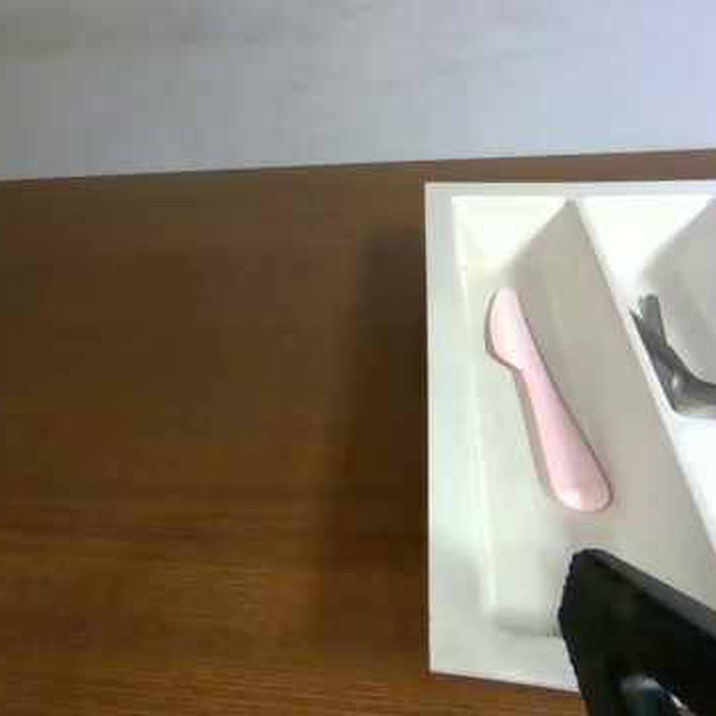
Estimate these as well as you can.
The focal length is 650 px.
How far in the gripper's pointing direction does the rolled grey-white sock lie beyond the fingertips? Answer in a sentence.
There isn't a rolled grey-white sock in this view.
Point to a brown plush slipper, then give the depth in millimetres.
I don't see a brown plush slipper.
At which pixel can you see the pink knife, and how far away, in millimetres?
[545, 398], 338 mm
